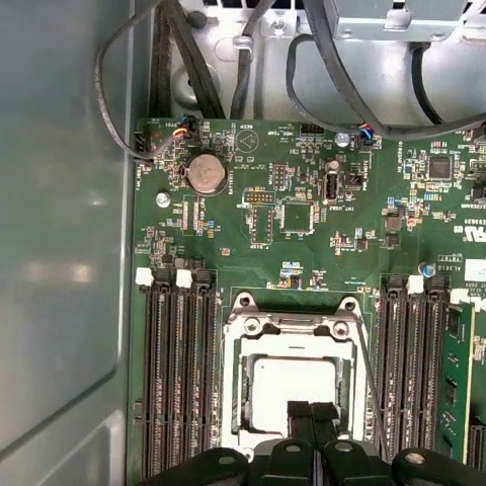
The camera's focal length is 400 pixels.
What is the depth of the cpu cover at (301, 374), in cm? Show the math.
Physical span ~ 7.5 cm
Endpoints: (223, 372), (365, 377)
Span in the image = sqrt((365 - 223)**2 + (377 - 372)**2) = 142 px
Distance = focal length * physical span / span in the image = 400 * 7.5 / 142 = 21.1 cm
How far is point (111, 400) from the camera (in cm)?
20.2
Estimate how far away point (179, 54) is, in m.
0.228
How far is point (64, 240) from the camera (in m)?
0.158
